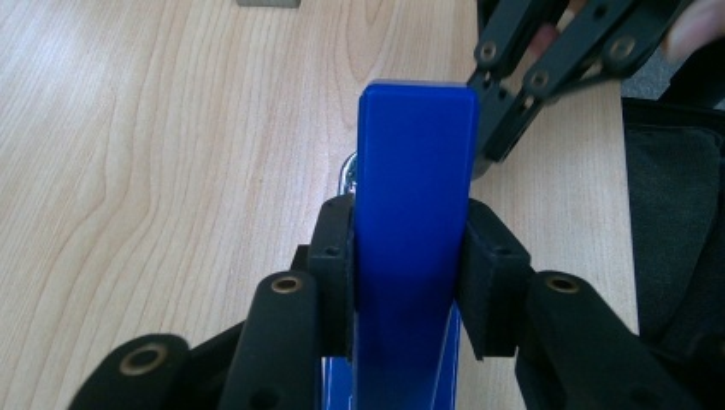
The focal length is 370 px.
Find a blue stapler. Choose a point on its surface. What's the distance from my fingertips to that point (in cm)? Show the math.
Where the fingertips would meet: pixel (394, 229), depth ≈ 11.4 cm
Blue stapler: pixel (414, 222), depth ≈ 7.3 cm
Forward = object depth - fingertip depth = 7.3 - 11.4 = -4.1 cm
Right of the fingertips ≈ 0.1 cm
Down from the fingertips ≈ -0.4 cm
Distance = sqrt(forward^2 + right^2 + down^2) = sqrt((-4.1)^2 + 0.1^2 + (-0.4)^2) = 4.1 cm
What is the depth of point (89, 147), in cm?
19.2
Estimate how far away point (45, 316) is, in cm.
16.7
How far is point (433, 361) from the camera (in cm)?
7.7
